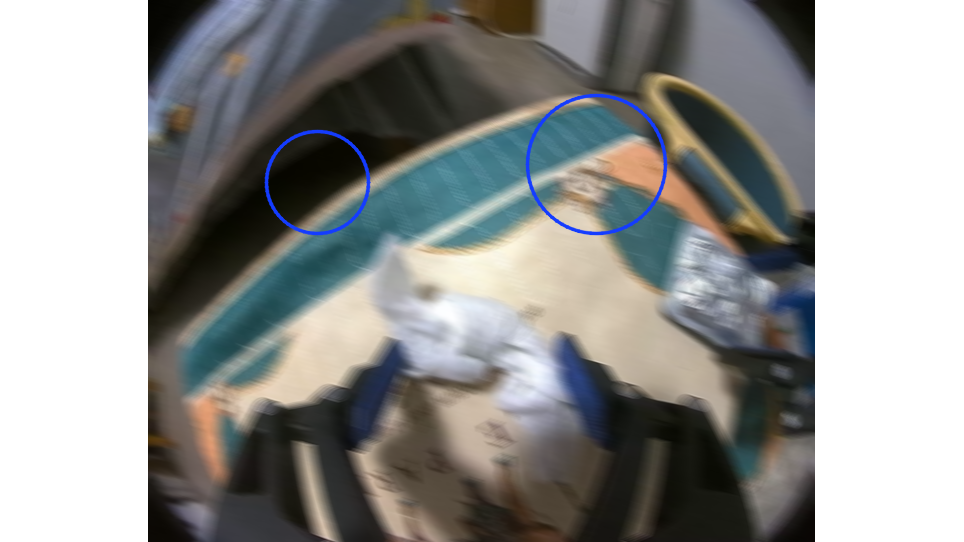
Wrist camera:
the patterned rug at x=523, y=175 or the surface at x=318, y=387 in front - The surface at x=318, y=387.
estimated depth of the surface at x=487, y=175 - 0.155 m.
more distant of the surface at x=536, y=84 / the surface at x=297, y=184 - The surface at x=536, y=84.
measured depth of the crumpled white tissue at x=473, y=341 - 0.103 m.
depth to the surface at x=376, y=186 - 0.154 m.
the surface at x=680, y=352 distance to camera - 0.111 m.
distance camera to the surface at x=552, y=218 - 0.143 m.
